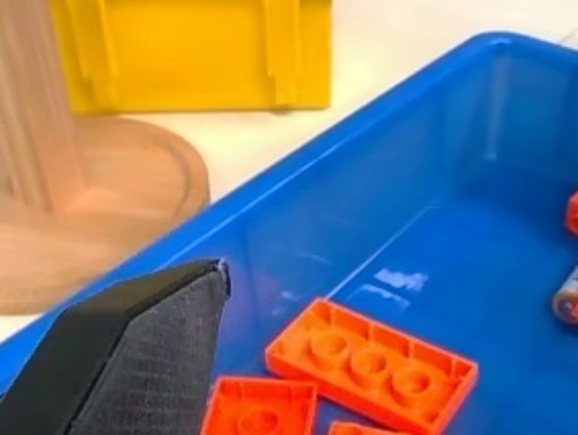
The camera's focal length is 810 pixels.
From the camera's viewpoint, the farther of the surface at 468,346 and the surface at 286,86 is the surface at 286,86.
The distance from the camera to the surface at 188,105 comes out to 422 millimeters.
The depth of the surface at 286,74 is 405 millimeters.
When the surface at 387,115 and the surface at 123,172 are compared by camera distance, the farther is the surface at 123,172.
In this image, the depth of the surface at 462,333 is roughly 273 millimeters.
